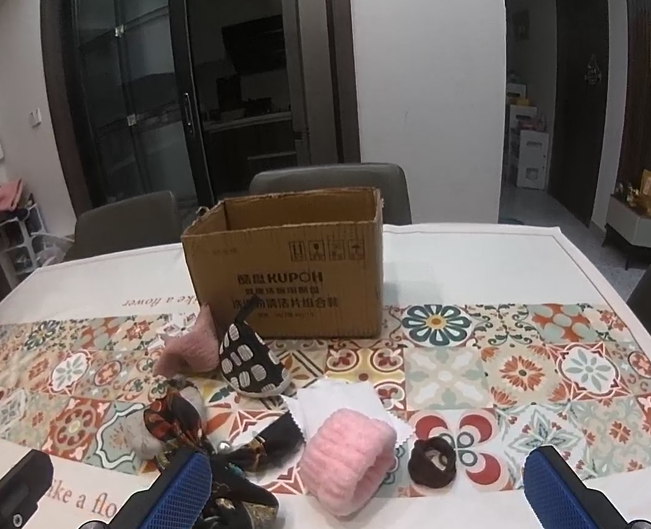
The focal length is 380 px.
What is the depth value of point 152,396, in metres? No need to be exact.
0.4 m.

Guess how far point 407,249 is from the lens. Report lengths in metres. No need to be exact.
0.7 m.

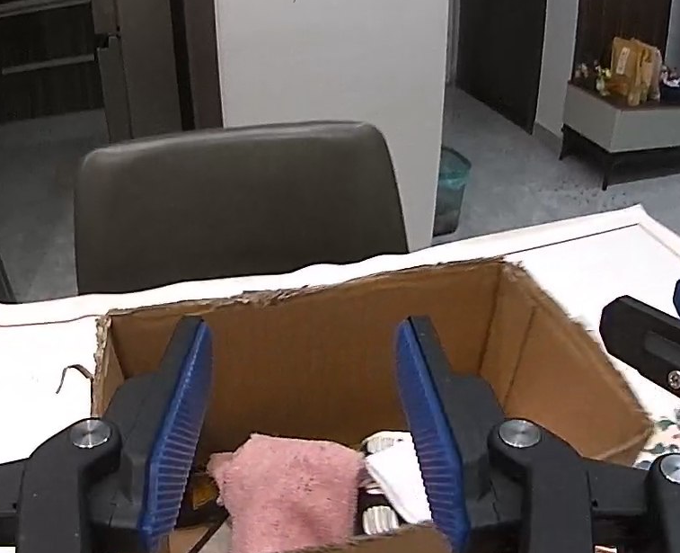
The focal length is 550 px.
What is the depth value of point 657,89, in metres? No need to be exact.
2.2 m.

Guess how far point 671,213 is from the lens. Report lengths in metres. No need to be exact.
2.1 m.

